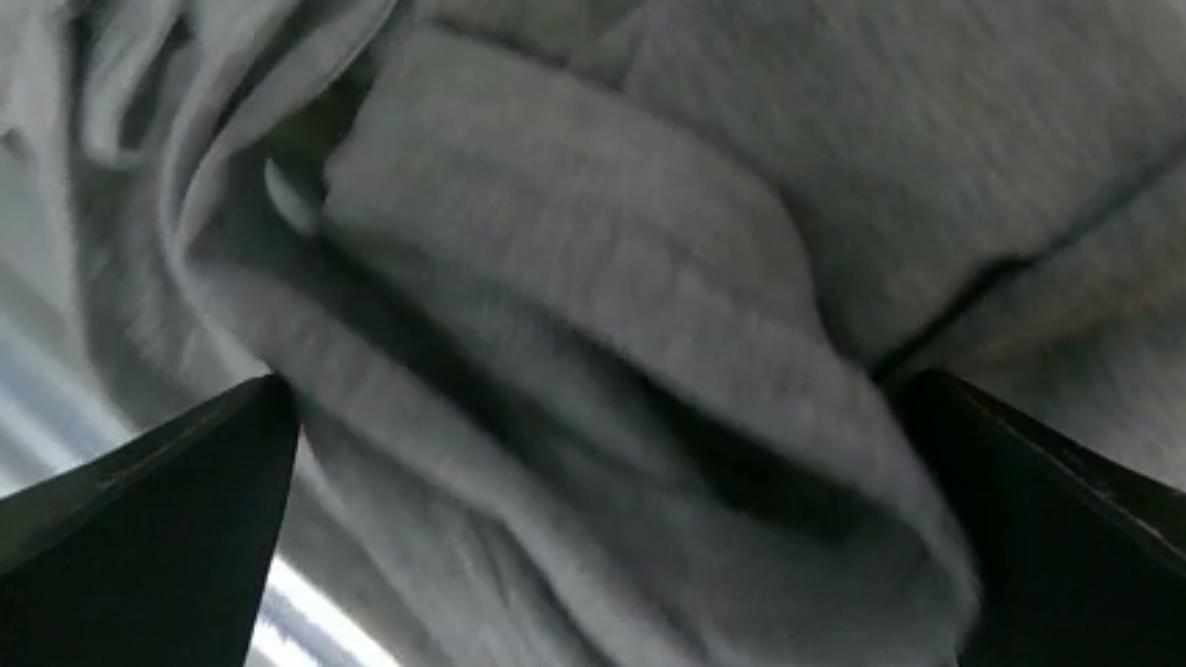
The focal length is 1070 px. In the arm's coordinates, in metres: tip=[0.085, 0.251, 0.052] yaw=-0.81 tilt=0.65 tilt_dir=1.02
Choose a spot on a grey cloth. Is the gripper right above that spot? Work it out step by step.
Grey cloth: pixel (528, 75)
Where the gripper would land: (597, 407)
Offset right in the picture ≈ -0.005 m
Offset up in the picture ≈ 0.047 m
Picture right, in the arm's axes = (cos(yaw), sin(yaw)) = (cos(-0.81), sin(-0.81)) = (0.689, -0.724)
Picture up, in the arm's axes = (-sin(yaw), cos(yaw)) = (0.724, 0.689)
Move = offset right · picture right + offset up · picture up = -0.005 · (0.689, -0.724) + 0.047 · (0.724, 0.689) = (0.031, 0.036) m
New position = tip + move = (0.085, 0.251) + (0.031, 0.036) = (0.116, 0.287) m
Distance to move = √(0.031² + 0.036²) = 0.048 m
Lined up (within 0.02 m)? 0.048 ≥ 0.02, so no
